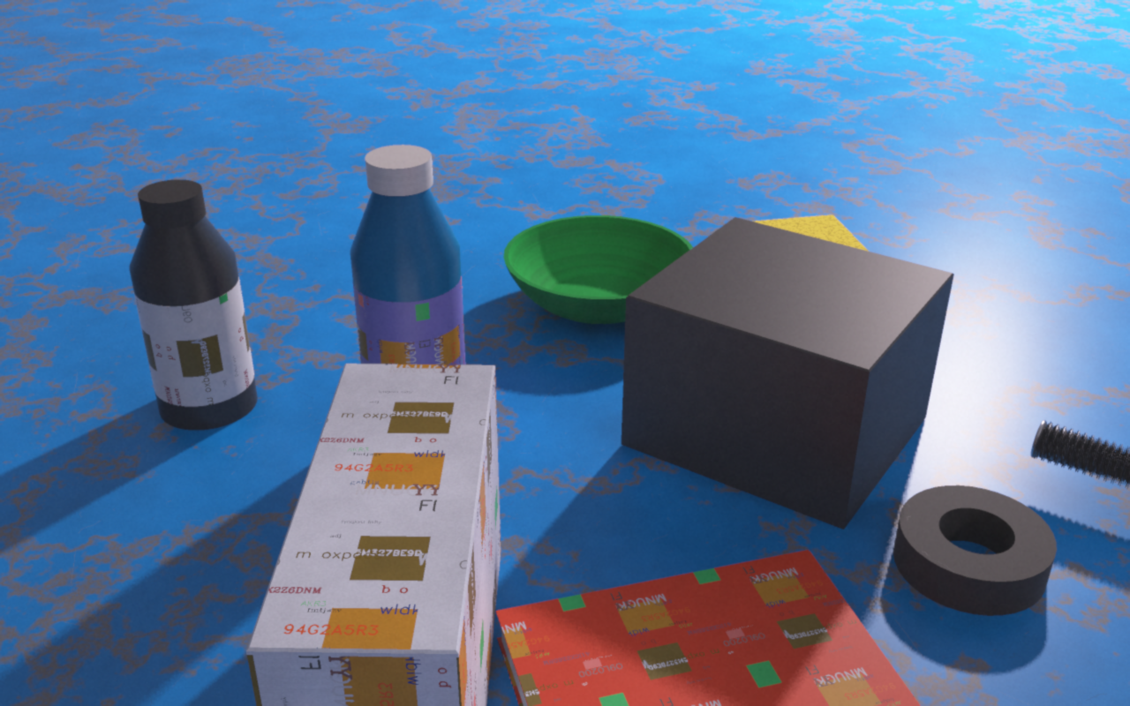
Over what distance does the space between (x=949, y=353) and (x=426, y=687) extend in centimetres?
43.7

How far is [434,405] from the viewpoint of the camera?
1.449ft

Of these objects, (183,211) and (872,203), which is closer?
(183,211)

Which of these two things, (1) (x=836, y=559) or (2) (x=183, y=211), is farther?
(2) (x=183, y=211)

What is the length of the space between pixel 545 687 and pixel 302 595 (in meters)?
0.118

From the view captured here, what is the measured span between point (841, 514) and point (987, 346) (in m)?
0.209

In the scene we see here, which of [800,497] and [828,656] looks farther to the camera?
[800,497]

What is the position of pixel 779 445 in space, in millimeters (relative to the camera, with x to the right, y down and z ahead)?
(99, 43, 532)

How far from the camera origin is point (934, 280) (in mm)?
562

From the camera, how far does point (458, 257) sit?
1.788ft

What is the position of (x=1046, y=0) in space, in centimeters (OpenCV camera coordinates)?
(58.5, -42.9, 140.1)

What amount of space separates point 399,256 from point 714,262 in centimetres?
15.9

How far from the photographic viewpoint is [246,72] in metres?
1.135

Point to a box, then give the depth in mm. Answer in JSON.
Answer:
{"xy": [783, 364], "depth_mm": 512}

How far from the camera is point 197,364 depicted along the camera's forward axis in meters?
0.581

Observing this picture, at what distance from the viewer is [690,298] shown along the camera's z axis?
544mm

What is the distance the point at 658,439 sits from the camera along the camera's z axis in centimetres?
57.4

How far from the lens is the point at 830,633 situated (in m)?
0.454
